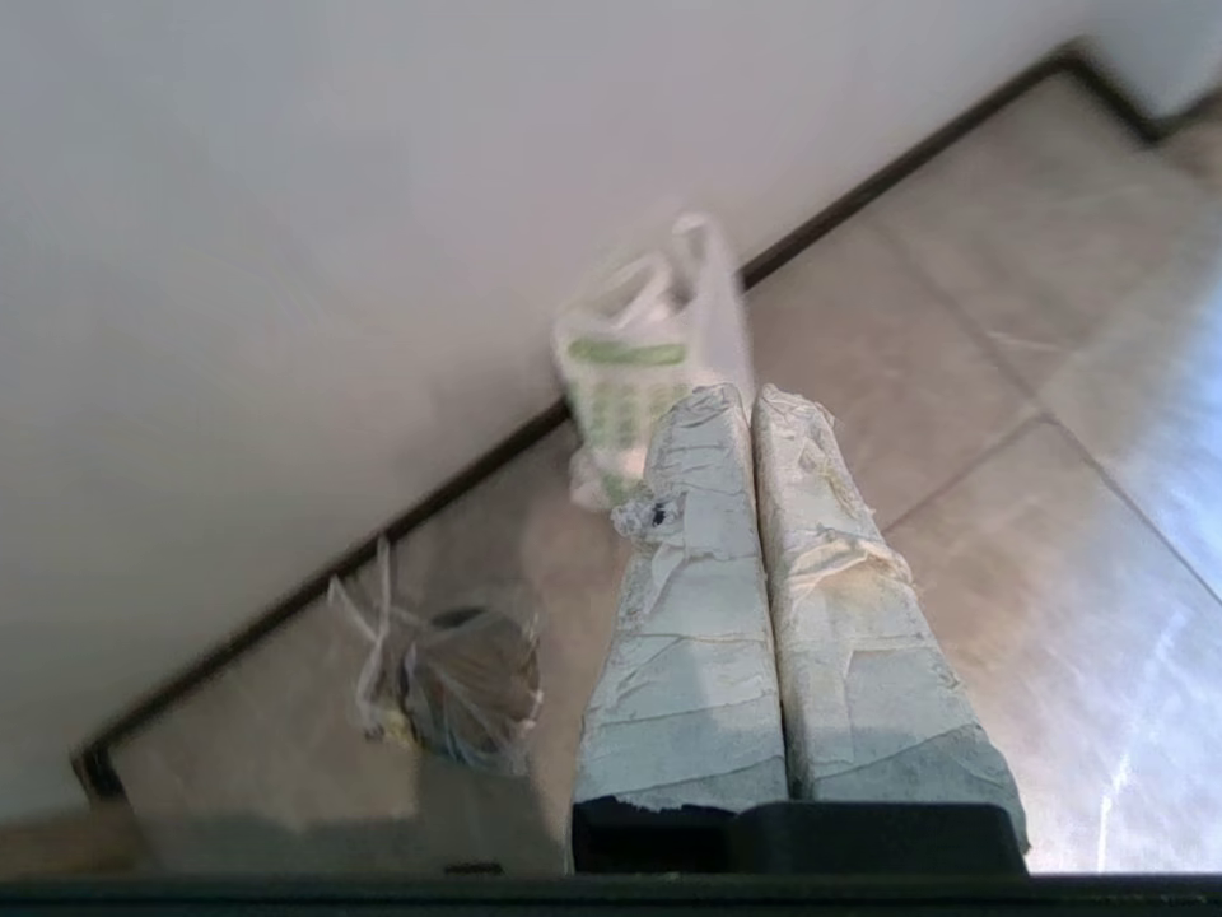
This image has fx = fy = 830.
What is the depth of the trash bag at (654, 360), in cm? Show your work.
Actual size: about 21.5 cm
Endpoints: (557, 375), (751, 346)
Apparent size = sqrt((751 - 557)^2 + (375 - 346)^2) = 196 px
Distance = focal length * actual size / apparent size = 830 * 21.5 / 196 = 91.0 cm
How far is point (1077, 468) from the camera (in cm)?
100.9
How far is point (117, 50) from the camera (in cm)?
41.2
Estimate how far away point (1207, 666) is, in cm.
93.5
